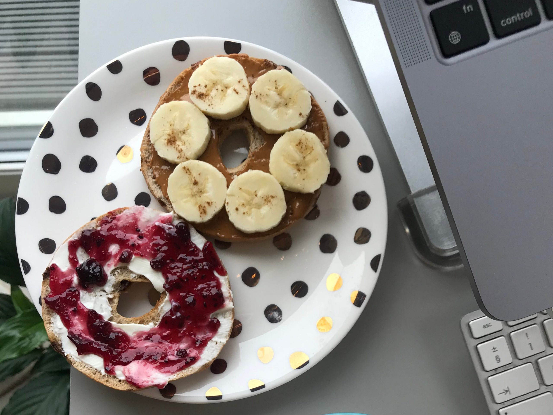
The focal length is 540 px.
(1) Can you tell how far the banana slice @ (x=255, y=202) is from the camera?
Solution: 29.5cm
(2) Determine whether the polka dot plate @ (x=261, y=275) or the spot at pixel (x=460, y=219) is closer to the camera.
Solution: the spot at pixel (x=460, y=219)
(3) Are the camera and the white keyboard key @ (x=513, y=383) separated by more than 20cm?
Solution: yes
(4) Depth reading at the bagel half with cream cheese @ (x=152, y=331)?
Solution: 28.5cm
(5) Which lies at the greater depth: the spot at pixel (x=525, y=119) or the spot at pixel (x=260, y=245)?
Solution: the spot at pixel (x=260, y=245)
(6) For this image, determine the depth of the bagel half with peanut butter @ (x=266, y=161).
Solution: 30.3cm
